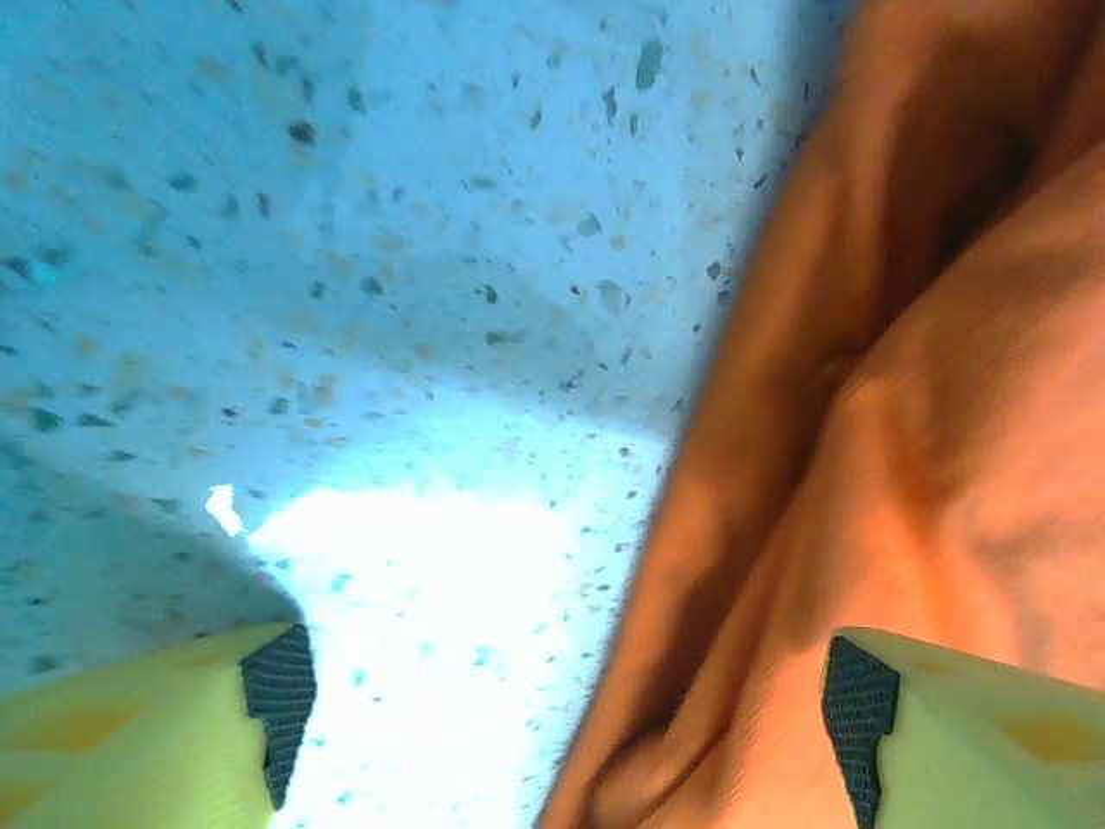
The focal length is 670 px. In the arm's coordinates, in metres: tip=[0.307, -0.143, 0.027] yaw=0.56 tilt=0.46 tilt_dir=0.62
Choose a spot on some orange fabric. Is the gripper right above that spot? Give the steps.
Orange fabric: at (891, 458)
Going straight down, the gripper lands at: (516, 590)
Error right in the image ≈ 0.050 m
Error up in the image ≈ 0.023 m
Image right, in the arm's axes = (cos(yaw), sin(yaw)) = (cos(0.56), sin(0.56)) = (0.847, 0.531)
Image up, in the arm's axes = (-sin(yaw), cos(yaw)) = (-0.531, 0.847)
Move = error right × image right + error up × image up = 0.050 × (0.847, 0.531) + 0.023 × (-0.531, 0.847) = (0.030, 0.046) m
Target = tip + move = (0.307, -0.143) + (0.030, 0.046) = (0.337, -0.097) m
Length of the move = √(0.030² + 0.046²) = 0.055 m
Lined up (within 0.02 m)? 0.055 ≥ 0.02, so no
